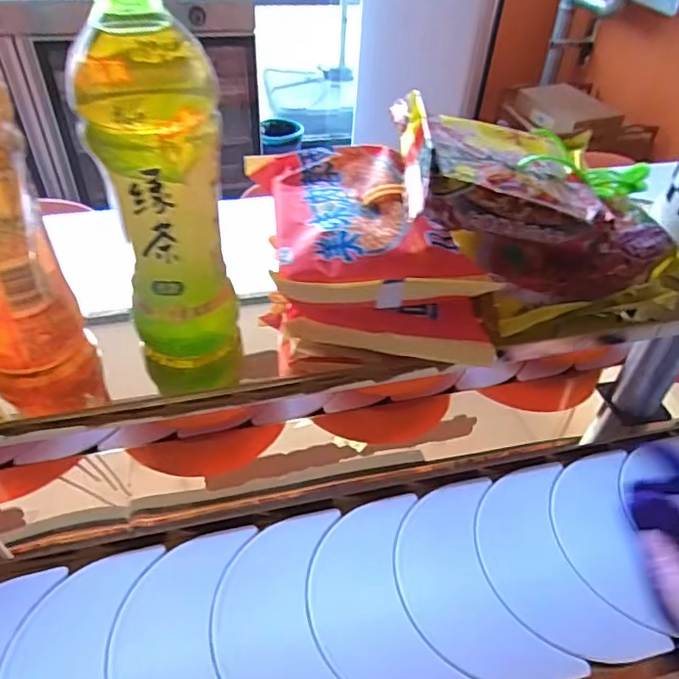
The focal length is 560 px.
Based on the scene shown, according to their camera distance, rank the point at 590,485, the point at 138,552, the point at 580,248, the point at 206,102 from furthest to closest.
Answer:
the point at 590,485, the point at 138,552, the point at 580,248, the point at 206,102

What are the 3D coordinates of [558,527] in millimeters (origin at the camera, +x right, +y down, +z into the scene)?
(199, 171, 512)

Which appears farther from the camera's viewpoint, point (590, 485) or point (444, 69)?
point (444, 69)

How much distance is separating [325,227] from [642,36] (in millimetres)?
2378

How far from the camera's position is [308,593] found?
0.458 metres

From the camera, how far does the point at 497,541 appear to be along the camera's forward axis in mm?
498

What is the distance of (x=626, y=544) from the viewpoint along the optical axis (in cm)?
49.0

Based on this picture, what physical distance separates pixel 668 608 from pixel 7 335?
1.666ft

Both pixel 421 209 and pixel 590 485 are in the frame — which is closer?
pixel 421 209

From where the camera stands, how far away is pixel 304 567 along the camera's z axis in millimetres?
472

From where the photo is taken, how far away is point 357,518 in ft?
1.657

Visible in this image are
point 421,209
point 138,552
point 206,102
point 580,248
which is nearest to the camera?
point 206,102

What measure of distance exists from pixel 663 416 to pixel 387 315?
41.5cm

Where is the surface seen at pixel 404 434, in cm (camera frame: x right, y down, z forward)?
(7.6, 11.2, 65.9)

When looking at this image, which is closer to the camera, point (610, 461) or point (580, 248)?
point (580, 248)

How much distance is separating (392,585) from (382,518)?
0.194 feet

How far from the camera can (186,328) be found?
0.335m

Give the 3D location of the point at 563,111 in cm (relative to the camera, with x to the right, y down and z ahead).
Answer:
(86.1, -88.0, 216.9)

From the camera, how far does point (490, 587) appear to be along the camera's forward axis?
469 millimetres

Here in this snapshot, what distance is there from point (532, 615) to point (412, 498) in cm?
13.5

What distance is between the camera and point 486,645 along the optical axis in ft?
1.428

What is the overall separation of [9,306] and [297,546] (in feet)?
0.982

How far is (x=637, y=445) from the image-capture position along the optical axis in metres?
0.580
